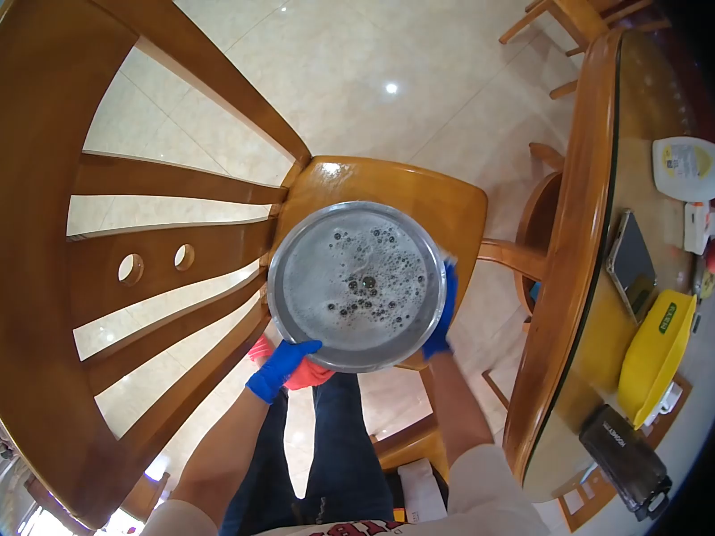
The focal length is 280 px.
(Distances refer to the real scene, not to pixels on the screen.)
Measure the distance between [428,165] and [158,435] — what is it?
3.262 ft

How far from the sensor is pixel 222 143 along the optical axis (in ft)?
2.529

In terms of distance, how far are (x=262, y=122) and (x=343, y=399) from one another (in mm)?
594

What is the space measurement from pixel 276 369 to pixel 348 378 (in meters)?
0.340

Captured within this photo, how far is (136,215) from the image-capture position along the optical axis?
819 mm

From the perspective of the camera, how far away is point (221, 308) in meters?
0.342

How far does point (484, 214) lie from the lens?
50.6cm

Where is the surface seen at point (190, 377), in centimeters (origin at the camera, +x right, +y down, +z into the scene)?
(-21.5, 14.8, 29.4)

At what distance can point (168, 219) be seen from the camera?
0.863 metres

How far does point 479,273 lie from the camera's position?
1.106 m

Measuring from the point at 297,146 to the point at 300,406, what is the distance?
1.133m

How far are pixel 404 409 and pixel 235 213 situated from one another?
1096mm

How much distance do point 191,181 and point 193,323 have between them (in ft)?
0.558

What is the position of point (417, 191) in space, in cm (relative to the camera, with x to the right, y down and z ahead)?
(11.3, -14.0, 48.9)

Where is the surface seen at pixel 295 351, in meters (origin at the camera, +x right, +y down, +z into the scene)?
(-0.101, 0.140, 0.438)

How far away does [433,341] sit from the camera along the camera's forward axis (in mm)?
526

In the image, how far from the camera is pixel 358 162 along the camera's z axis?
48.4 centimetres

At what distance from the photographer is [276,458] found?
0.533 metres
